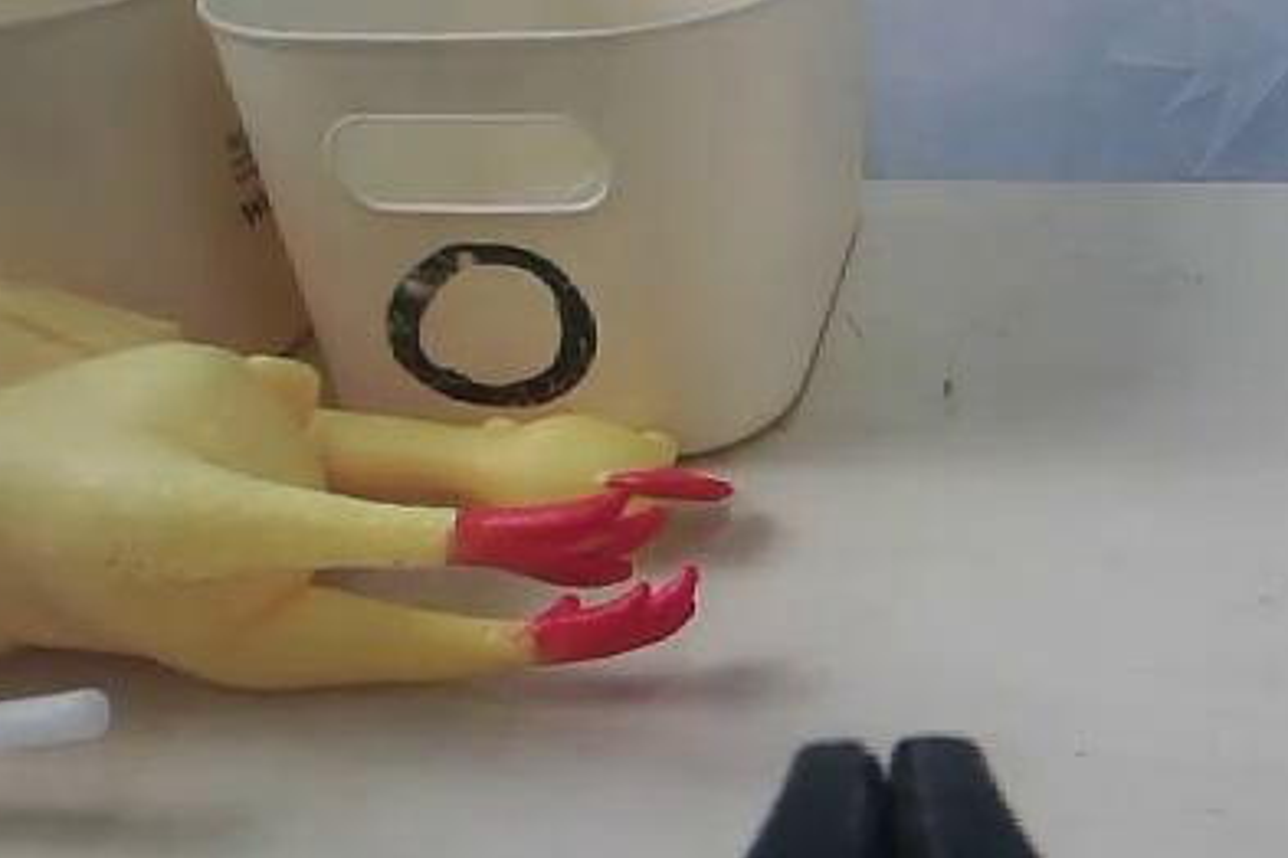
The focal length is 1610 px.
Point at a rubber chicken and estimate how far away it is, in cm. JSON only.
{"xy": [86, 479], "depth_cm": 38.4}
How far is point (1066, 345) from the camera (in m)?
0.58
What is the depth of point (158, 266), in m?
0.52
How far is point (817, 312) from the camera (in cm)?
57.1
